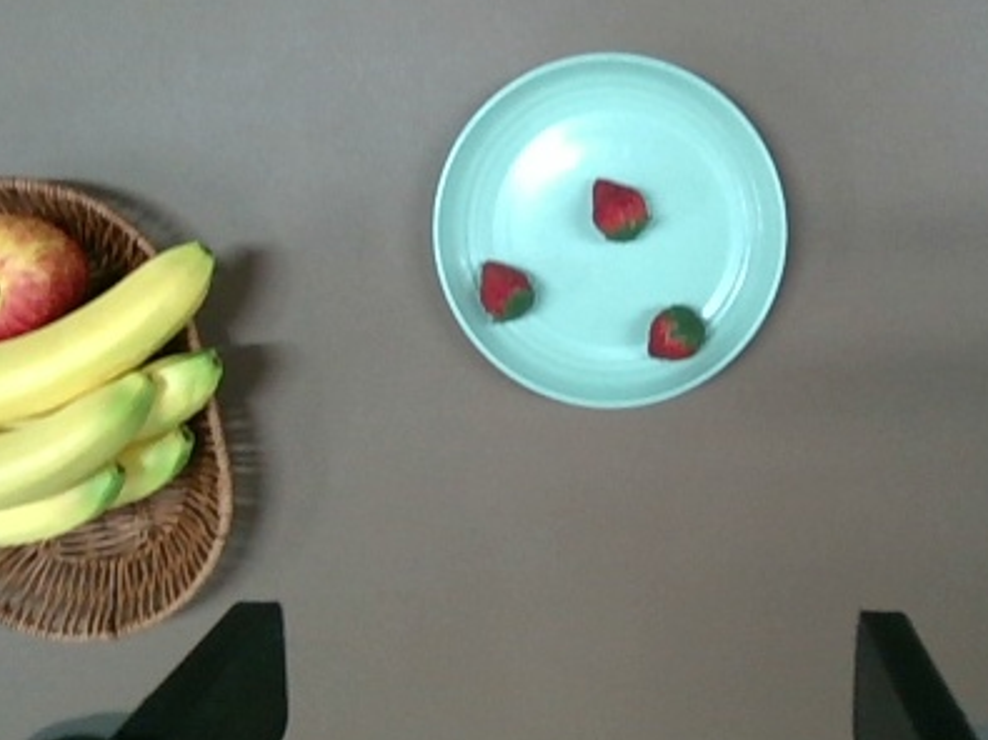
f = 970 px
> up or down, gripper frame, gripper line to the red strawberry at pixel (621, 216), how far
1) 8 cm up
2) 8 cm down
1) 8 cm up
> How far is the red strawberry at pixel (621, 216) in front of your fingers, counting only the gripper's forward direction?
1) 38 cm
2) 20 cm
1) 38 cm
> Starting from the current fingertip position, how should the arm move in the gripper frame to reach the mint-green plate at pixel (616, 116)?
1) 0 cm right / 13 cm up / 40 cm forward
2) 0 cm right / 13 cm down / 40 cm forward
1) 0 cm right / 13 cm up / 40 cm forward
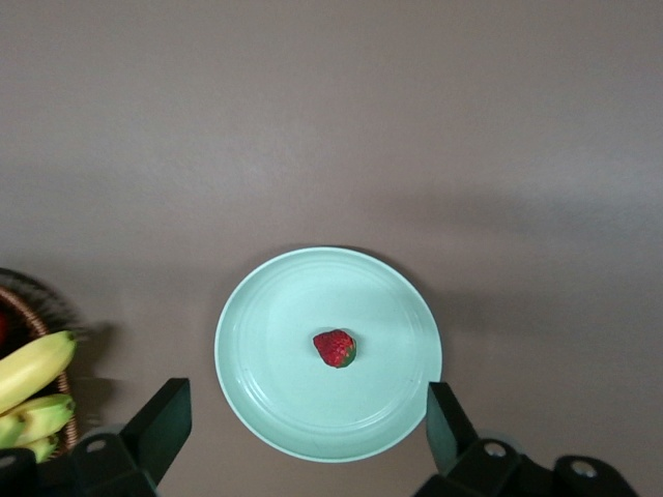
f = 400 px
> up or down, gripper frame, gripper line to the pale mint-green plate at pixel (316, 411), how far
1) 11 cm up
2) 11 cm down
2) 11 cm down
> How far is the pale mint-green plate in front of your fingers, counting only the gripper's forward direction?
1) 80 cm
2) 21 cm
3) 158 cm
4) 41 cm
2) 21 cm
